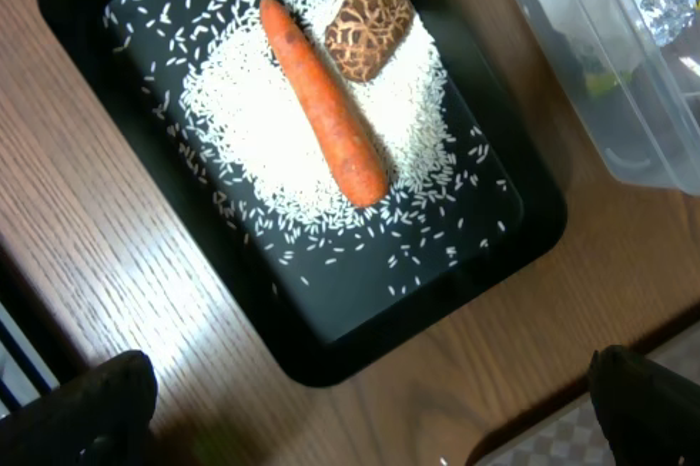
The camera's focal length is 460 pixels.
What left-right and up-down translation of the end effector aligns it with the carrot at 324,100, leaving depth alone? (in centimeters)
left by 2.8; up by 1.2

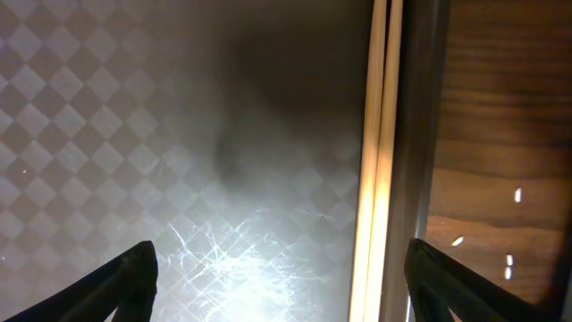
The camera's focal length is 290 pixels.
What left-right and up-down translation of the end effector aligns it with the brown serving tray at 178,134, leaving depth alone? (in centimeters)
left by 5.2; up by 2.3

